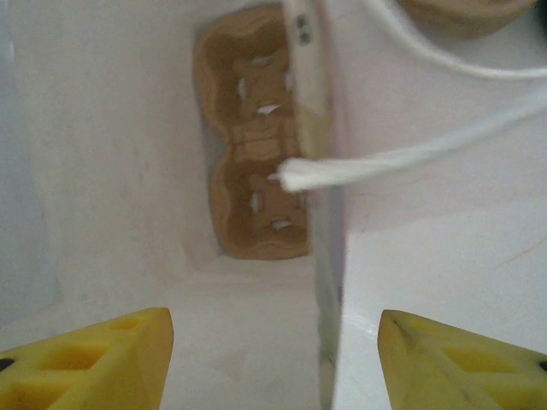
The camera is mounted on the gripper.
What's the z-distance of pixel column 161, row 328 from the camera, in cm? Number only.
8.6
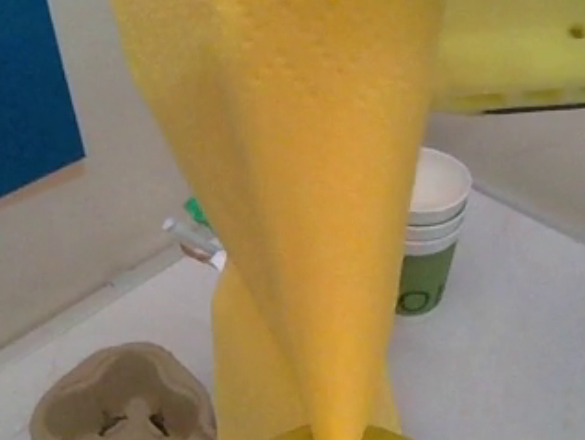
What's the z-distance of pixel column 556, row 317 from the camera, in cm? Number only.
65.2
